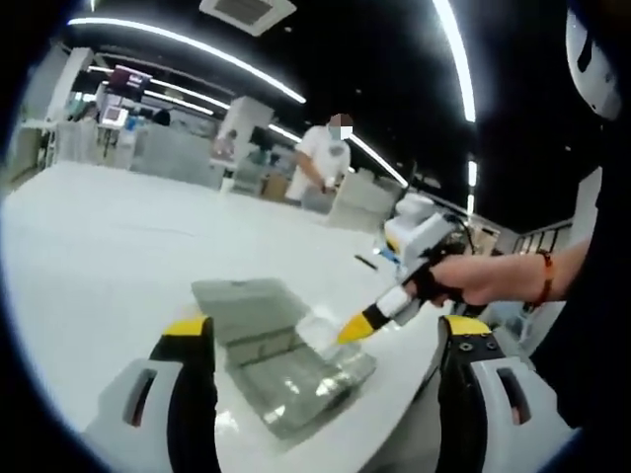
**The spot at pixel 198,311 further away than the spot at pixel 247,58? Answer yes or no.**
no

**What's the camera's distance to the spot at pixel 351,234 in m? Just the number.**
1.35

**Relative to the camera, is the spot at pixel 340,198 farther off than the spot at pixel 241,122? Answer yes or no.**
no

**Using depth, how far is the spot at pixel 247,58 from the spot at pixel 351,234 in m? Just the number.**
3.59

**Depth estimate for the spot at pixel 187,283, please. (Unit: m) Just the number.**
0.30

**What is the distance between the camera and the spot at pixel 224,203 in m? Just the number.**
0.86

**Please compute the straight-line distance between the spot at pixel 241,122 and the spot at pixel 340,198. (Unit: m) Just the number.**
3.76

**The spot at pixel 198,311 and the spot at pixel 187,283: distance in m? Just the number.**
0.07

